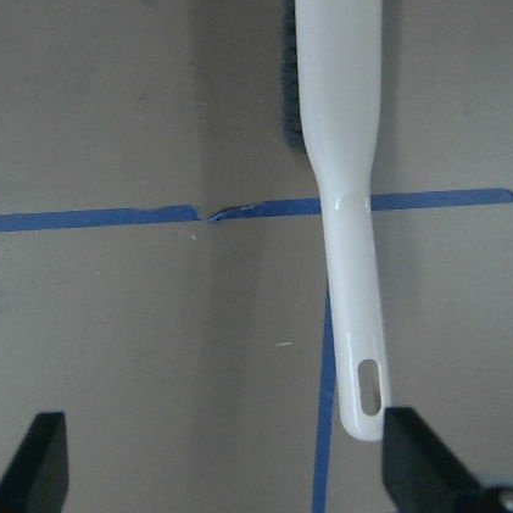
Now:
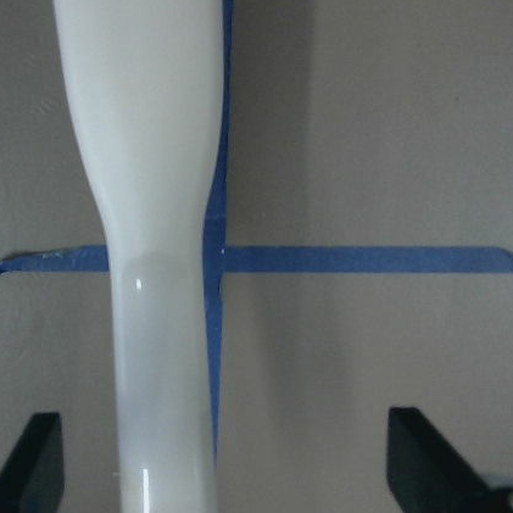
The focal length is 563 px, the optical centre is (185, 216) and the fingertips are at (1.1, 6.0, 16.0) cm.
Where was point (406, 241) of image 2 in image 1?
[452, 187]
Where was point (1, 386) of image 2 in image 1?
[214, 293]
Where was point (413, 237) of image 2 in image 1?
[455, 184]
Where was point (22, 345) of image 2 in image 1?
[228, 265]
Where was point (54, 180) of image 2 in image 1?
[251, 163]
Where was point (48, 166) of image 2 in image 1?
[248, 155]
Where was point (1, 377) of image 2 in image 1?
[214, 286]
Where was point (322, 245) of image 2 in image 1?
[405, 192]
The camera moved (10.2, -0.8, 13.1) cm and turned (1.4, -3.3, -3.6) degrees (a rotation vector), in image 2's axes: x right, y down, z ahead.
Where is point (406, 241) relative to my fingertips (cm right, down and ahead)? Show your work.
In image 1: (452, 187)
Lens distortion: small
Without the rotation = (452, 187) rotated by (-1.4, 3.3, 3.6) degrees = (494, 218)
Disparity in x = 494 - 406 = 88 px
Pixels from centre = 494 - 185 = 309 px
Depth = (focal length * move right - pixels from centre * move ahead) / disparity = (563 * 10.2 - 309 * 13.1) / 88 = (5742.6 - 4047.9) / 88 = 1694.7 / 88 = 19.3 cm
Right of the camera = (x - centre x) * depth / focal length = (406 - 185) * 19.3 / 563 = 7.6 cm
Down from the camera = (y - centre y) * depth / focal length = (241 - 216) * 19.3 / 563 = 0.9 cm
Offset = (right, down, depth) - fingertips = (7.6, 0.9, 19.3) - (1.1, 6.0, 16.0) = (6.5, -5.1, 3.3) cm
Between the fingers? no
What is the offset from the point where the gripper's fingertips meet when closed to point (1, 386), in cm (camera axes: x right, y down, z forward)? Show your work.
In image 1: (214, 293)
Lens distortion: small
Without the rotation = (214, 293) rotated by (-1.4, 3.3, 3.6) degrees = (241, 310)
Disparity in x = 241 - 1 = 240 px
Pixels from centre = 241 - 185 = 56 px
Depth = (focal length * move right - pixels from centre * move ahead) / disparity = (563 * 10.2 - 56 * 13.1) / 240 = (5742.6 - 733.6) / 240 = 5009 / 240 = 20.9 cm
Right of the camera = (x - centre x) * depth / focal length = (1 - 185) * 20.9 / 563 = -6.8 cm
Down from the camera = (y - centre y) * depth / focal length = (386 - 216) * 20.9 / 563 = 6.3 cm
Offset = (right, down, depth) - fingertips = (-6.8, 6.3, 20.9) - (1.1, 6.0, 16.0) = (-7.9, 0.3, 4.9) cm
Between the fingers? no
